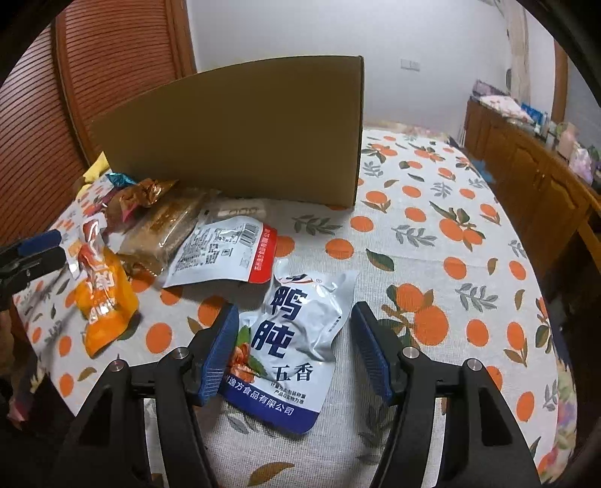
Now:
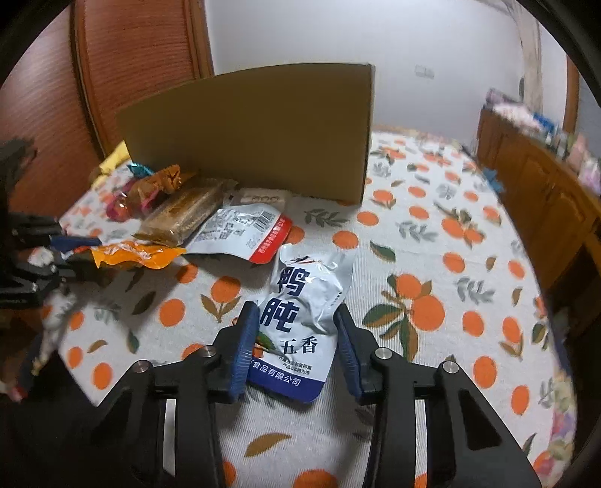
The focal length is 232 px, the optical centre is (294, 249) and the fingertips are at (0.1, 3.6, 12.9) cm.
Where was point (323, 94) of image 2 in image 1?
[309, 91]
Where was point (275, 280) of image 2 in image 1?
[269, 301]
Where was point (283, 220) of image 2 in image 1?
[268, 231]
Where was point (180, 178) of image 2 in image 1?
[157, 191]
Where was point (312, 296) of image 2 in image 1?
[308, 320]
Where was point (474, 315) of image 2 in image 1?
[478, 324]
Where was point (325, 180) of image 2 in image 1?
[314, 184]
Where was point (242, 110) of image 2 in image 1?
[222, 112]
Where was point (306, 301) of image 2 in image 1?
[302, 325]
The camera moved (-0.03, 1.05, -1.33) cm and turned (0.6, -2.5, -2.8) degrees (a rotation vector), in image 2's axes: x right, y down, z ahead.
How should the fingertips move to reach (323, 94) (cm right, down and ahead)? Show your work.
Same point in image 1: (309, 91)
Lens distortion: too large to triangulate
Depth by eye ≈ 13.9 cm
Right of the camera ≈ 2.1 cm
Down from the camera ≈ -11.1 cm
From the fingertips = (right, down, depth) − fingertips = (2.1, -11.1, 13.9) − (0.1, 3.6, 12.9) = (2.0, -14.7, 1.0) cm
Between the fingers? no
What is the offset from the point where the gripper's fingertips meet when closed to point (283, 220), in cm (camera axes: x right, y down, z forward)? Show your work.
Same point in image 1: (268, 231)
Lens distortion: small
With the camera's turn undone = (268, 231) rotated by (-0.6, 2.5, 2.8) degrees = (279, 233)
Shift in y = 233 − 220 = 13 px
Pixels from centre = 233 − 249 = -16 px
Depth = (focal length × move down − pixels from centre × move ahead) ÷ shift = (232 × 1.05 − (-16) × (-1.33)) ÷ 13 = (243.6 − 21.28) ÷ 13 = 222.32 ÷ 13 = 17.1 cm
Right of the camera = (x − centre x) × depth ÷ focal length = (283 − 294) × 17.1 ÷ 232 = -0.8 cm
Down from the camera = (y − centre y) × depth ÷ focal length = (220 − 249) × 17.1 ÷ 232 = -2.1 cm
From the fingertips = (right, down, depth) − fingertips = (-0.8, -2.1, 17.1) − (0.1, 3.6, 12.9) = (-0.9, -5.7, 4.2) cm
Between the fingers? no
